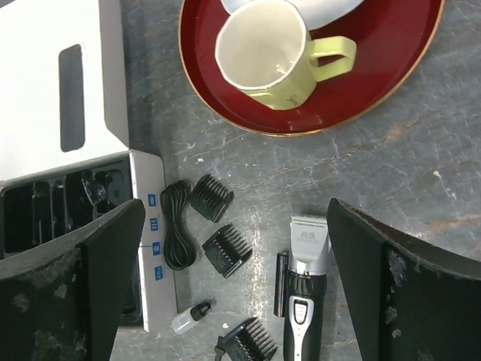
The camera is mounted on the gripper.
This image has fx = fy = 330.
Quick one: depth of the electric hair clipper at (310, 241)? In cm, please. 32.9
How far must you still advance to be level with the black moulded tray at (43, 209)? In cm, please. 17.7
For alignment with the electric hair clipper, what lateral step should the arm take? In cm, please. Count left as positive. -7.4
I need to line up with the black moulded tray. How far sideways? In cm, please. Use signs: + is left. +28.7
